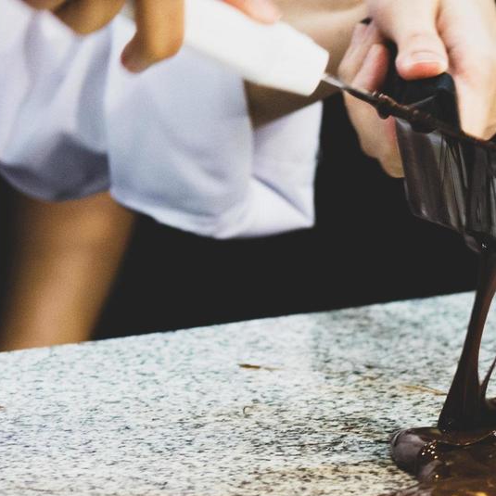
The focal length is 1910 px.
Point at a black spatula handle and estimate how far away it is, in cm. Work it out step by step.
Position in the image: (426, 95)
Opposite edges: (385, 82), (458, 108)
Size in pixels = √((458 - 385)² + (108 - 82)²) = 77 px
Real size ≈ 4.6 cm
Depth = focal length × real size / size in pixels = 1910 × 4.6 / 77 = 114.1 cm
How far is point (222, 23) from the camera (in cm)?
103.5
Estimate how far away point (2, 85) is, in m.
1.490
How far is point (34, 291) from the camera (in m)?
1.671
